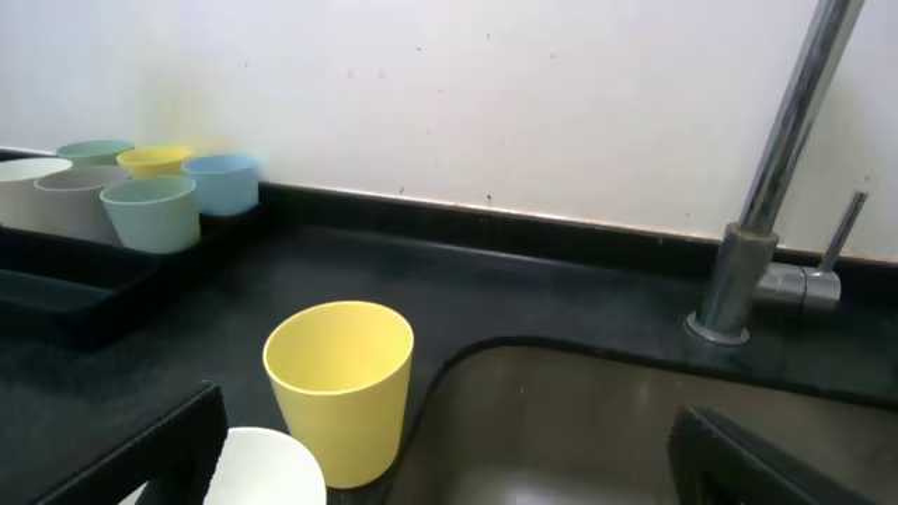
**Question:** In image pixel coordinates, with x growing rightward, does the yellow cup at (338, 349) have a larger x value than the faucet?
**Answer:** no

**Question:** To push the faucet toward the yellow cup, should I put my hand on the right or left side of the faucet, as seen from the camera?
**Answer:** right

